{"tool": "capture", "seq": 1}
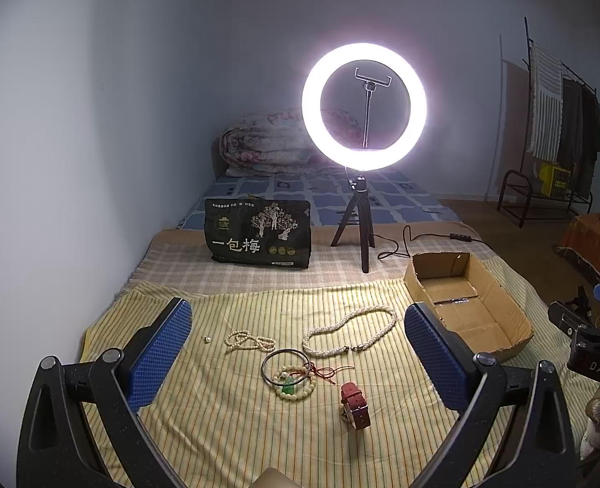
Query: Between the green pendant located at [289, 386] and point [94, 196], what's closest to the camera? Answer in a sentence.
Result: That would be the green pendant located at [289, 386].
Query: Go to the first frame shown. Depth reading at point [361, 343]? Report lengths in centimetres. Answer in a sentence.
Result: I'd say 37.8 cm.
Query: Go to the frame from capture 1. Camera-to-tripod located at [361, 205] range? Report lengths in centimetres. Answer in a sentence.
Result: The camera is 53.4 cm from the tripod located at [361, 205].
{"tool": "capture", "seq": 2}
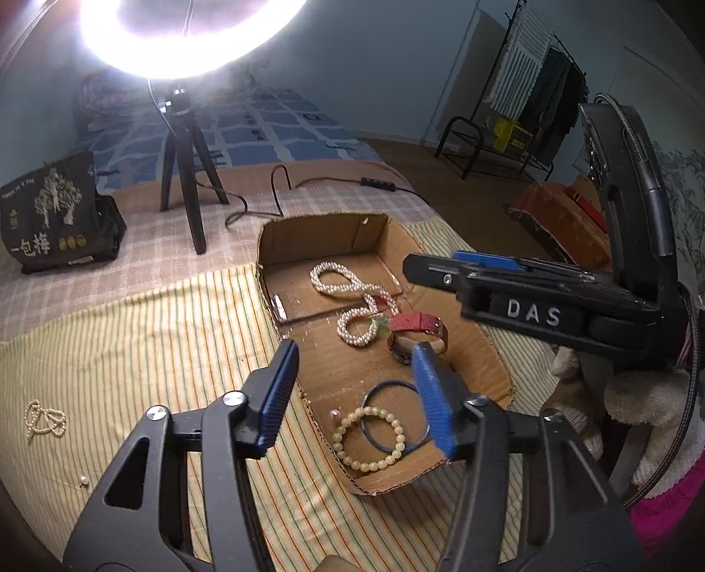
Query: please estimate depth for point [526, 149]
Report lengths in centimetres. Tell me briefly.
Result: About 175.9 cm from the camera.
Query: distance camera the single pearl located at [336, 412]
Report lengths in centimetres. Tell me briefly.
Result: About 20.8 cm from the camera.
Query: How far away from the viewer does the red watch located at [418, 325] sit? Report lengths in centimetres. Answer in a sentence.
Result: It's 22.6 cm away.
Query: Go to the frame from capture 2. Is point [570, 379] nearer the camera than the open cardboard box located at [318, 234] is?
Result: Yes
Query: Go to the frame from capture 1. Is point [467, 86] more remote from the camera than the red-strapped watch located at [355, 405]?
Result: Yes
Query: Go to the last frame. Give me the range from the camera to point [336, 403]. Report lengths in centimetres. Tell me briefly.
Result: 21.4 cm, roughly.
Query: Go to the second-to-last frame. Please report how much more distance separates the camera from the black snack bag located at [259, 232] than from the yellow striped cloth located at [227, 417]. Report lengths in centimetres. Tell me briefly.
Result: Looks like 27.0 cm.
